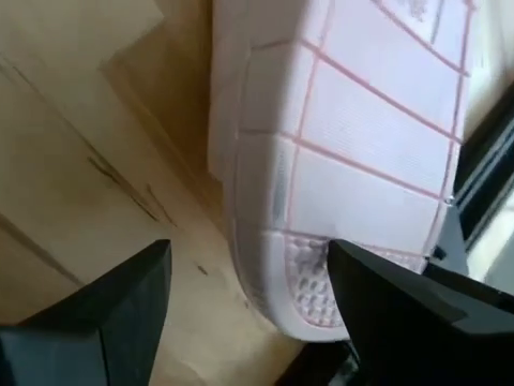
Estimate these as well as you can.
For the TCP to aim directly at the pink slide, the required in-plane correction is 2.2 cm to the right and 5.2 cm up.
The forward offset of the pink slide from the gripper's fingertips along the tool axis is 0.7 cm.
